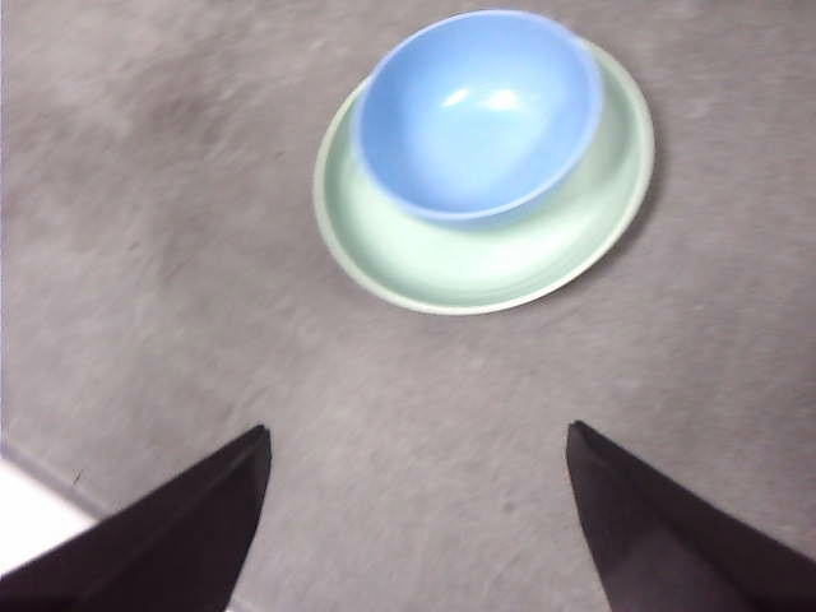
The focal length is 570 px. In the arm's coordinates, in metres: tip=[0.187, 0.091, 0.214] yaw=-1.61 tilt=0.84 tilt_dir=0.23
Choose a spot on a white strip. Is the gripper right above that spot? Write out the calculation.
White strip: at (26, 523)
Spot straight below the gripper: (523, 516)
Offset right in the image ≈ -0.303 m
Offset up in the image ≈ -0.003 m
Image right, in the arm's axes = (cos(yaw), sin(yaw)) = (cos(-1.61), sin(-1.61)) = (-0.039, -0.999)
Image up, in the arm's axes = (-sin(yaw), cos(yaw)) = (0.999, -0.039)
Move = offset right × image right + offset up × image up = -0.303 × (-0.039, -0.999) + (-0.003) × (0.999, -0.039) = (0.009, 0.303) m
New position = tip + move = (0.187, 0.091) + (0.009, 0.303) = (0.196, 0.394) m
Distance to move = √(0.009² + 0.303²) = 0.303 m
Lined up (within 0.02 m)? 0.303 ≥ 0.02, so no
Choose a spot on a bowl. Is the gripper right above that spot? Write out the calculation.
Bowl: at (478, 107)
Spot straight below the gripper: (523, 516)
Offset right in the image ≈ -0.012 m
Offset up in the image ≈ 0.260 m
Image right, in the arm's axes = (cos(yaw), sin(yaw)) = (cos(-1.61), sin(-1.61)) = (-0.039, -0.999)
Image up, in the arm's axes = (-sin(yaw), cos(yaw)) = (0.999, -0.039)
Move = offset right × image right + offset up × image up = -0.012 × (-0.039, -0.999) + 0.260 × (0.999, -0.039) = (0.260, 0.002) m
New position = tip + move = (0.187, 0.091) + (0.260, 0.002) = (0.447, 0.093) m
Distance to move = √(0.260² + 0.002²) = 0.260 m
Lined up (within 0.02 m)? 0.260 ≥ 0.02, so no
